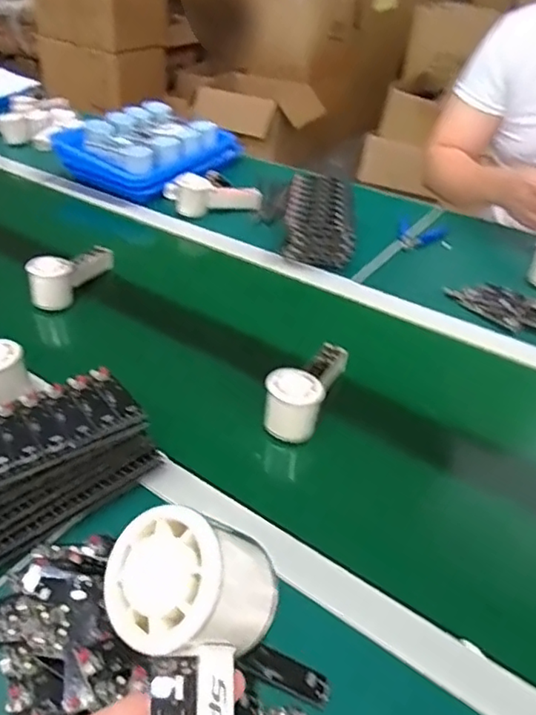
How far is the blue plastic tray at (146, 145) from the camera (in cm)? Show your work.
Edges: (75, 180), (215, 124)
Physical size ≈ 31.7 cm
Size in pixels = √((215 - 75)² + (180 - 124)²) = 151 px
Focal length ≈ 590 px
Distance from the camera = focal length × physical size / size in pixels = 590 × 31.7 / 151 = 123.9 cm
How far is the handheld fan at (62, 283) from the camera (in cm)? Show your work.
Edges: (27, 279), (114, 264)
Physical size ≈ 12.9 cm
Size in pixels = √((114 - 27)² + (279 - 264)²) = 88 px
Distance from the camera = focal length × physical size / size in pixels = 590 × 12.9 / 88 = 86.5 cm
